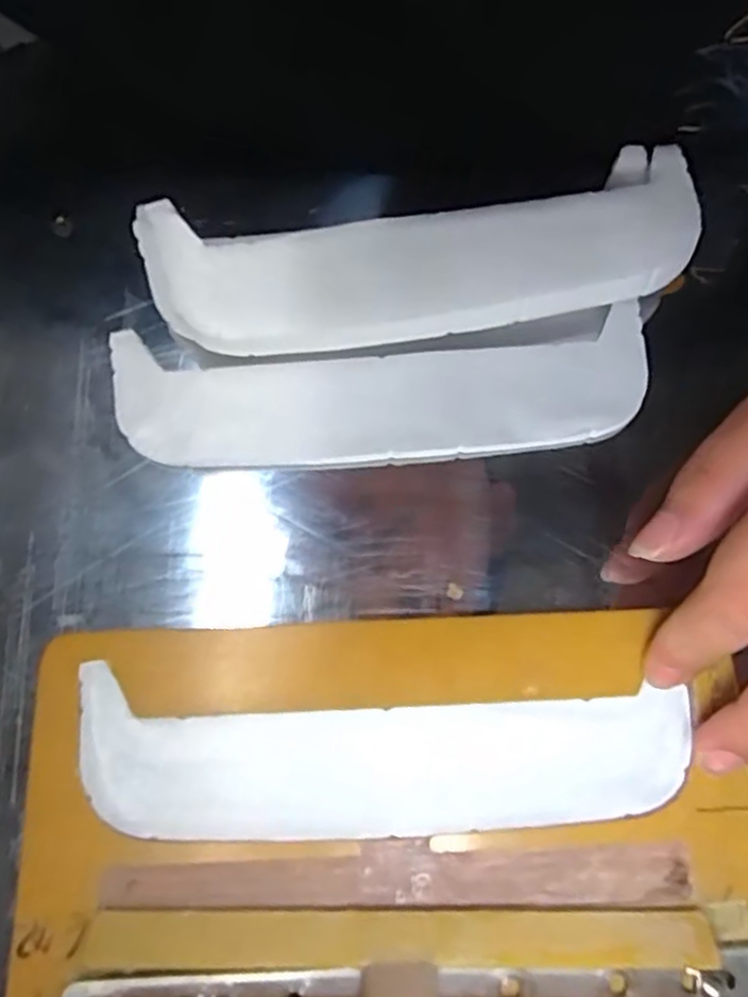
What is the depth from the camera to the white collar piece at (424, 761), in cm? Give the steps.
Opposite edges: (80, 746), (688, 773)
Actual size parallel to the image plane ≈ 19.3 cm
Size in the image = √((688 − 80)² + (773 − 746)²) = 609 px
Focal length ≈ 730 px
Distance = focal length × actual size ÷ size in the image = 730 × 19.3 ÷ 609 = 23.1 cm
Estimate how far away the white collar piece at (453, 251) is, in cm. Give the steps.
Opposite edges: (149, 287), (703, 226)
Actual size parallel to the image plane ≈ 20.6 cm
Size in the image = √((703 − 149)² + (287 − 226)²) = 557 px
Distance = focal length × actual size ÷ size in the image = 730 × 20.6 ÷ 557 = 27.0 cm
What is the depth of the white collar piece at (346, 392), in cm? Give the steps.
Opposite edges: (114, 405), (649, 376)
Actual size parallel to the image plane ≈ 19.9 cm
Size in the image = √((649 − 114)² + (405 − 376)²) = 536 px
Distance = focal length × actual size ÷ size in the image = 730 × 19.9 ÷ 536 = 27.1 cm
